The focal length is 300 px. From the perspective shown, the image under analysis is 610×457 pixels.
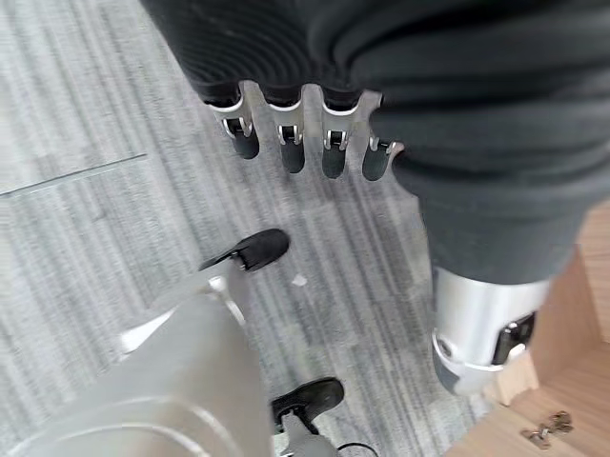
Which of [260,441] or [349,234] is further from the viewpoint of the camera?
[349,234]

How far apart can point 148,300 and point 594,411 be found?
2.823ft

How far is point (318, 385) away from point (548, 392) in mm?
504

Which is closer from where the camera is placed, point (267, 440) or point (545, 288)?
point (545, 288)

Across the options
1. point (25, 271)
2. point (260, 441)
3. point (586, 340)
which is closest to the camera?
point (260, 441)

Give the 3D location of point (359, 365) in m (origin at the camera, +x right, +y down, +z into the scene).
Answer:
(0.101, 0.261, 0.644)

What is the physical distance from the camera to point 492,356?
76 millimetres

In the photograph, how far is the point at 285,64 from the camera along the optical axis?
70mm

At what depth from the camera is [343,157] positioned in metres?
0.179

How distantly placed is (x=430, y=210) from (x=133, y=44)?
65.2 cm

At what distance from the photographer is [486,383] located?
8.6 cm

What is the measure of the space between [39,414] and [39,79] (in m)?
0.545

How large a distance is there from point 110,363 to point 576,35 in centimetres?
65.1

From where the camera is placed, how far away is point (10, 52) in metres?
0.464

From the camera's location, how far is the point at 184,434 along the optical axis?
0.365 feet

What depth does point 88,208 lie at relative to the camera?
0.500 meters

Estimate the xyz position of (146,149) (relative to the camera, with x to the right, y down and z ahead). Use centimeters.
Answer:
(-29.0, -16.5, 52.2)

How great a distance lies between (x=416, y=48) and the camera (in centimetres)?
4.7

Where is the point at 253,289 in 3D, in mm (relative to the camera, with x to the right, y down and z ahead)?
(-116, 88, 579)

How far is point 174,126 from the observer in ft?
1.752

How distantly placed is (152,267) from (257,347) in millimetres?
244

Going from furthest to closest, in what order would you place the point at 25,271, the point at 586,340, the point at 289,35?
1. the point at 586,340
2. the point at 25,271
3. the point at 289,35
